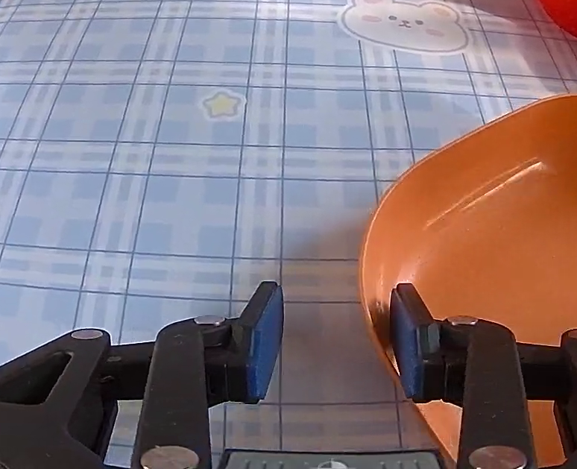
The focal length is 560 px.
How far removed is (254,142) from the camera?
22.2 centimetres

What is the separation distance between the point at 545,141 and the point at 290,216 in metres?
0.097

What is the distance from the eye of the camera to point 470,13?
0.278 m

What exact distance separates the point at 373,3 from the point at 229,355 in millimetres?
235

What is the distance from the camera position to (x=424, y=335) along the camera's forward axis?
4.34 inches

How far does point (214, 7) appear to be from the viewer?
10.76 inches

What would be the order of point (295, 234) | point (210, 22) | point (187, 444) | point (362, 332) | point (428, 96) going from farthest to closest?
point (210, 22)
point (428, 96)
point (295, 234)
point (362, 332)
point (187, 444)

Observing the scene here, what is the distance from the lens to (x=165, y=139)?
0.222 metres

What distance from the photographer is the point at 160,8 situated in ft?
0.894

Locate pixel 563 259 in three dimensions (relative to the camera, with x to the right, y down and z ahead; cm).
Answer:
(9.4, 1.1, 17.7)

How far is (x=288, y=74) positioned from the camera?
0.246m

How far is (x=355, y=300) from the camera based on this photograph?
18.6 cm

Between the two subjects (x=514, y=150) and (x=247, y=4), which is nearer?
(x=514, y=150)

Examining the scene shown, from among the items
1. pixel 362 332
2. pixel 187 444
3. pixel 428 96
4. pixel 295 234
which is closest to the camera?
pixel 187 444

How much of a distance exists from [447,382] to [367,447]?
65mm

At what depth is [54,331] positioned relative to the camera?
0.175m

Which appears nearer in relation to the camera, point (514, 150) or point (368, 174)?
point (514, 150)

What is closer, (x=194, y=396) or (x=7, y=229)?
(x=194, y=396)

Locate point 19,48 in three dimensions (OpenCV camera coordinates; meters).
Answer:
(-0.142, -0.091, 0.254)

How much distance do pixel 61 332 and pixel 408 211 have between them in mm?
121

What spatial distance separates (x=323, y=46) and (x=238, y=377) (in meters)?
0.196

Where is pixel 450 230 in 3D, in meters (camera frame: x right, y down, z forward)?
(0.054, -0.001, 0.181)

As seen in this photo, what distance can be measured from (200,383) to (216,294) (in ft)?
0.336
